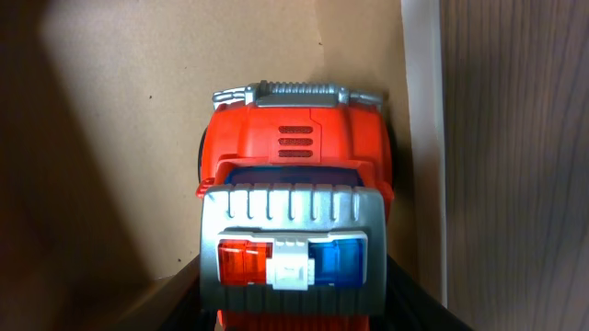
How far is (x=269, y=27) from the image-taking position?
6.15 inches

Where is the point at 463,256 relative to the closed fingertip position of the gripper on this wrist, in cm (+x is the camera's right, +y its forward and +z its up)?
(13.2, 13.3, -3.6)

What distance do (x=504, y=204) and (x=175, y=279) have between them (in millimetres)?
236

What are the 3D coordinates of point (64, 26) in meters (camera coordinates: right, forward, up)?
(-0.110, 0.144, 0.067)

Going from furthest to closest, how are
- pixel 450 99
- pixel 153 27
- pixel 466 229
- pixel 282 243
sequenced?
pixel 466 229
pixel 450 99
pixel 153 27
pixel 282 243

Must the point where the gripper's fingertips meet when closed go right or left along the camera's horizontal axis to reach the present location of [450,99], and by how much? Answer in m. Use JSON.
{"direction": "right", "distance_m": 0.100}

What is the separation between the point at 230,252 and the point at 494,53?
0.653 feet

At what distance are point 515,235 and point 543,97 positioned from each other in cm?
10.5

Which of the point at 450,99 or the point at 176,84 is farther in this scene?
the point at 450,99

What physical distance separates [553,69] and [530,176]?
7.4 cm

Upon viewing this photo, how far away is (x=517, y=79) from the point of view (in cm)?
18.8

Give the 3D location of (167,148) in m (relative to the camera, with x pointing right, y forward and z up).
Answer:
(-0.070, 0.169, 0.009)

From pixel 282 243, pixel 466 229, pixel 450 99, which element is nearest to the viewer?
pixel 282 243

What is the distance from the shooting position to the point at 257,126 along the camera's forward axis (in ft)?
0.262

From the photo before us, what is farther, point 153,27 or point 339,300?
point 153,27

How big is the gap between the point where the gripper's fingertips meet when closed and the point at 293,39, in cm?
12.1

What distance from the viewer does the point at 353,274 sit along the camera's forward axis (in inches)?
2.55

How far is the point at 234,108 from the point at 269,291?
5.0 cm

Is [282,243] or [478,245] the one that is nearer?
[282,243]

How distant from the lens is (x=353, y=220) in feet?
0.215

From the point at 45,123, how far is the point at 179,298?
150 mm

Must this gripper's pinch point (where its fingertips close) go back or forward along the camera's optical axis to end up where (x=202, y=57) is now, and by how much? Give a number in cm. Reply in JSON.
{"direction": "forward", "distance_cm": 6.1}

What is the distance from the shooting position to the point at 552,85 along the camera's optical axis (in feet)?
0.630

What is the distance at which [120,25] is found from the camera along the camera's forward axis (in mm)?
147

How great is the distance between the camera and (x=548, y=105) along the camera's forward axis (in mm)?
196

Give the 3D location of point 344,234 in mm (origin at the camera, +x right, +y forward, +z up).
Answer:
(11, 64, -15)

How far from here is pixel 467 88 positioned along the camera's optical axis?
185mm
